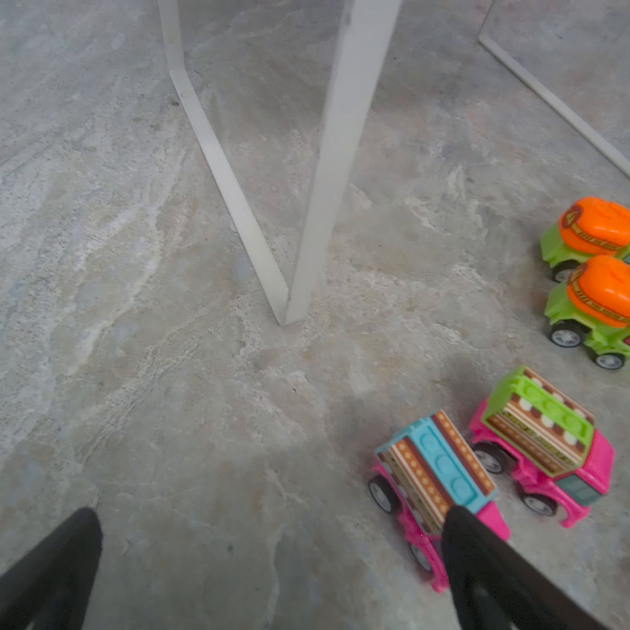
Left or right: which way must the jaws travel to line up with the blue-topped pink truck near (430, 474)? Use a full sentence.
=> Measured against the claw, the blue-topped pink truck near (430, 474) lies right.
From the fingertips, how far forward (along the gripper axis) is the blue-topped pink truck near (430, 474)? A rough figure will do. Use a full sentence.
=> In the pointing direction, the distance still to close between the jaws and the blue-topped pink truck near (430, 474) is 2 centimeters.
